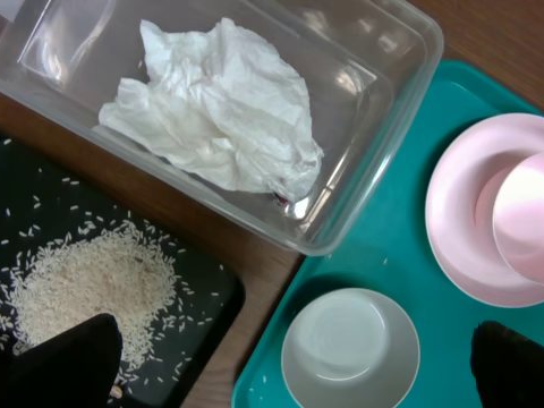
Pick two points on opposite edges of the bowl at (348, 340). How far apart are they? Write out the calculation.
Actual span ≈ 12.3 cm
Opposite edges: (282, 347), (419, 347)
Span in pixels = 419 - 282 = 137 px
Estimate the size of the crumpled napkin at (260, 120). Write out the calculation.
Actual span ≈ 16.7 cm
Opposite edges: (148, 67), (323, 150)
Span in pixels = √((323 - 148)² + (150 - 67)²) = 194 px
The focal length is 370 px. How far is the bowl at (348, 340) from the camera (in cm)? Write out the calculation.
Depth = focal length × actual span / span in pixels = 370 × 12.3 / 137 = 33.2 cm
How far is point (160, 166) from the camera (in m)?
0.29
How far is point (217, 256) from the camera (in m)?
0.35
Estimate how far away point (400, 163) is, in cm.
36.0
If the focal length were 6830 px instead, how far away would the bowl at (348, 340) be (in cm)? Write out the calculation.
Depth = focal length × actual span / span in pixels = 6830 × 12.3 / 137 = 613.2 cm
